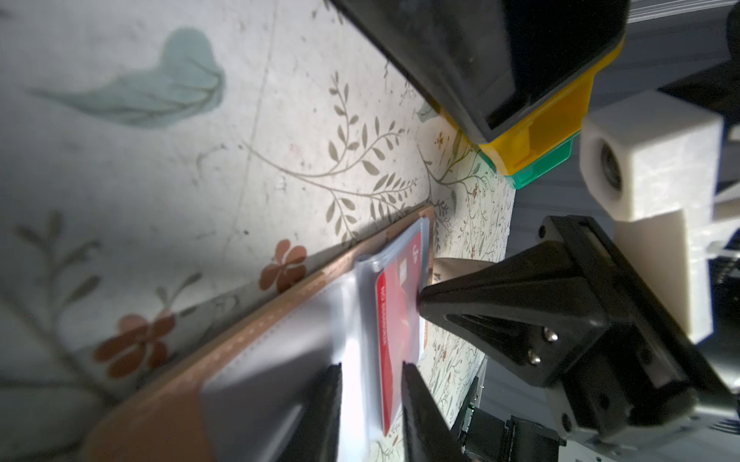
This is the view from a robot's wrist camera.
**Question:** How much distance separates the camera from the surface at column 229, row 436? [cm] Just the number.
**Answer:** 6.5

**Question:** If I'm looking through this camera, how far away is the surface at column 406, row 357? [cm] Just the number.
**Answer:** 13.9

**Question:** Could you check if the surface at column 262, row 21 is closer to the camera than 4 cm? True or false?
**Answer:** false

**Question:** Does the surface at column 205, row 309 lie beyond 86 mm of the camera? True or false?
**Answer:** false

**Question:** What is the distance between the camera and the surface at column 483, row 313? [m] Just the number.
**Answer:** 0.127

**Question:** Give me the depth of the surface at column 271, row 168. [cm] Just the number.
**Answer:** 6.9

